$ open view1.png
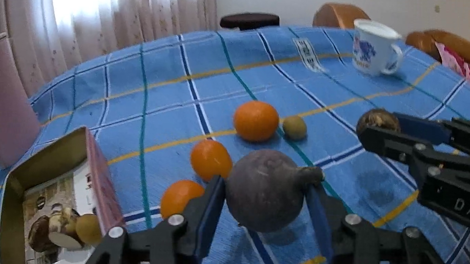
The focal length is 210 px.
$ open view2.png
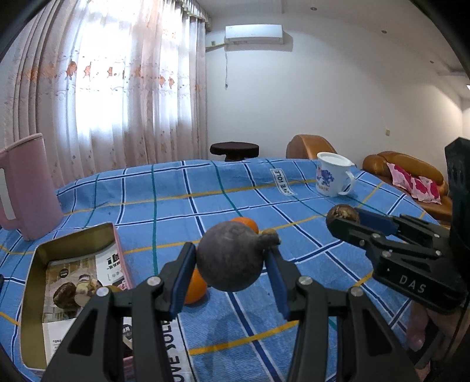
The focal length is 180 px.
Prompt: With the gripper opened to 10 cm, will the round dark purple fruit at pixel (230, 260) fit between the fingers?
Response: Yes.

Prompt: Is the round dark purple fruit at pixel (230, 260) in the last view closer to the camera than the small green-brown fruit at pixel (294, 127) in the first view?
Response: Yes.

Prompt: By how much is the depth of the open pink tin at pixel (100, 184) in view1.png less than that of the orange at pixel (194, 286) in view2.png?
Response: 3.9 cm.

